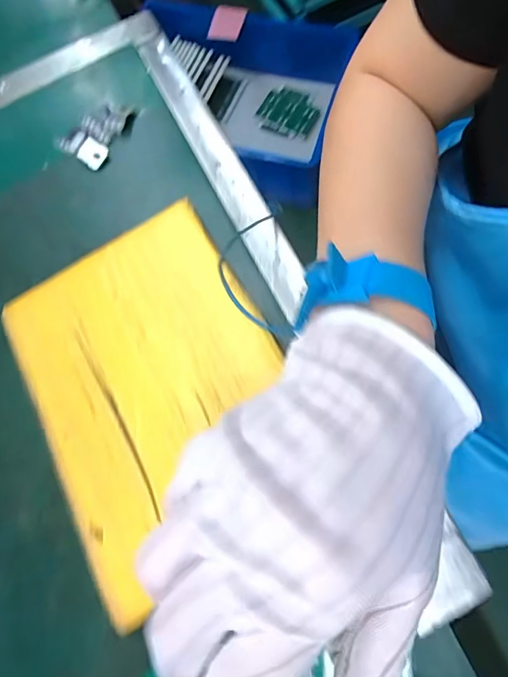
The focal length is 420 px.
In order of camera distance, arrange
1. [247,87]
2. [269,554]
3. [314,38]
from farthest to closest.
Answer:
1. [247,87]
2. [314,38]
3. [269,554]

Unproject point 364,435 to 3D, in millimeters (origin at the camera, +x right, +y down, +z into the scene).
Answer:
(40, 33, 159)

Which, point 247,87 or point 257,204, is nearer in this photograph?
point 257,204

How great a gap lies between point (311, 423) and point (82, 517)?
0.507 feet

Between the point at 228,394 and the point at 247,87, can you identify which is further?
the point at 247,87

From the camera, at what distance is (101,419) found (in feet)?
0.830

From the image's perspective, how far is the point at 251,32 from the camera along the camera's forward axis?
0.989m

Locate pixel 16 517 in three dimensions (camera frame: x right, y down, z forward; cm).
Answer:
(-13.7, 10.0, 26.7)

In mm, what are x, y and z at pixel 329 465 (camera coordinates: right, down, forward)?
(26, 42, 155)

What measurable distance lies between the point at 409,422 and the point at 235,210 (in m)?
0.179

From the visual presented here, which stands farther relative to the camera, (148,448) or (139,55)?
(139,55)

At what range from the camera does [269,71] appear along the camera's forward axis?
3.719 ft

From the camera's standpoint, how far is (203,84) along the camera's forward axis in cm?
110.8

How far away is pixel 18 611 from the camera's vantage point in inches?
10.15

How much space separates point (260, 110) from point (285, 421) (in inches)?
45.77

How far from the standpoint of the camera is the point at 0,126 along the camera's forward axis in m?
0.319

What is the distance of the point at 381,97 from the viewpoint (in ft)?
0.759

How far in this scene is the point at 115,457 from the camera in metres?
0.245

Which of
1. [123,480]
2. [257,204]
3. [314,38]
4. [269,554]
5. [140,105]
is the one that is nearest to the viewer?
[269,554]

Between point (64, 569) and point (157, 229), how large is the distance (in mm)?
202

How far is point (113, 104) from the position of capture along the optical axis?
12.34 inches

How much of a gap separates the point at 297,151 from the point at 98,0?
2.677 feet

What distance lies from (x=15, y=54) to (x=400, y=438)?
20.91 inches
